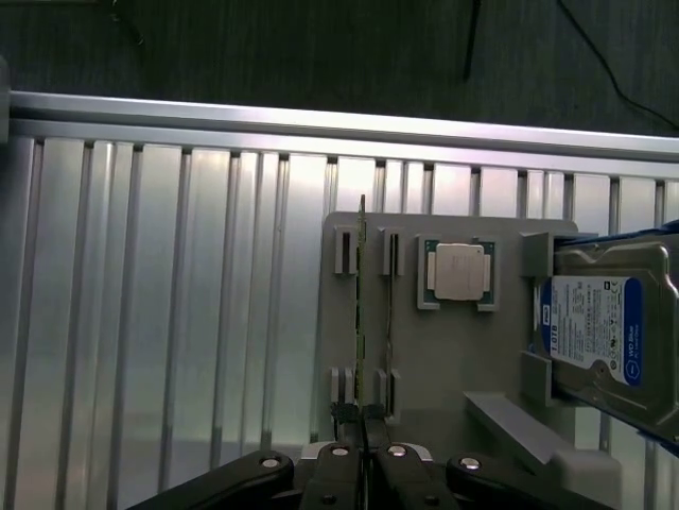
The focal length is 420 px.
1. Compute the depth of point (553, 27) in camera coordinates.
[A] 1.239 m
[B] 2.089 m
[A] 1.239 m
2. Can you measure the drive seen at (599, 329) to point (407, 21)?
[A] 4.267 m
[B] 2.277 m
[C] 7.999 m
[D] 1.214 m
[D] 1.214 m
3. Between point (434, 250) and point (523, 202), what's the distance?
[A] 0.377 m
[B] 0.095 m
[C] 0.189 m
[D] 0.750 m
[B] 0.095 m
